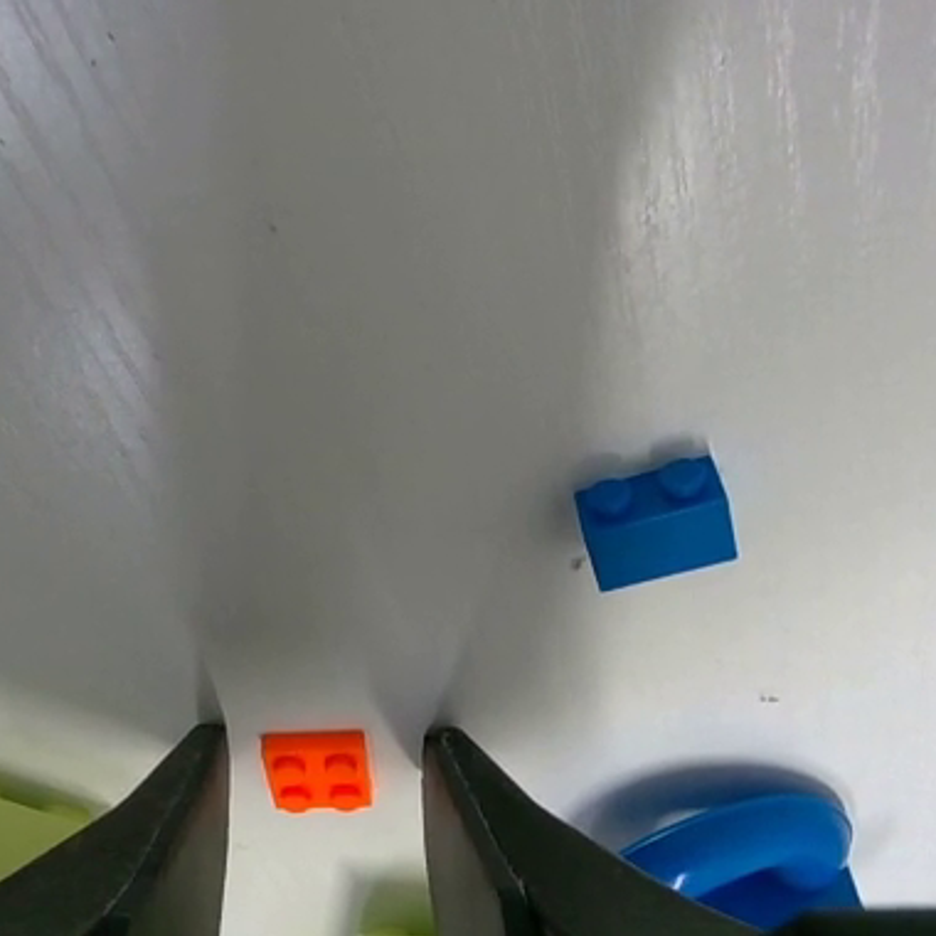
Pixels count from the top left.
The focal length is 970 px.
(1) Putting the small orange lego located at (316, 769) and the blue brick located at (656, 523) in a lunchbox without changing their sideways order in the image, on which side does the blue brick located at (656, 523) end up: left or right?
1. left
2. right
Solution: 2.
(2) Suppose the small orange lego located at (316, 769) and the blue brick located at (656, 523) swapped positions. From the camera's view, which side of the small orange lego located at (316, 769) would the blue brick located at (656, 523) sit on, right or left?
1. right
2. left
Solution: 2.
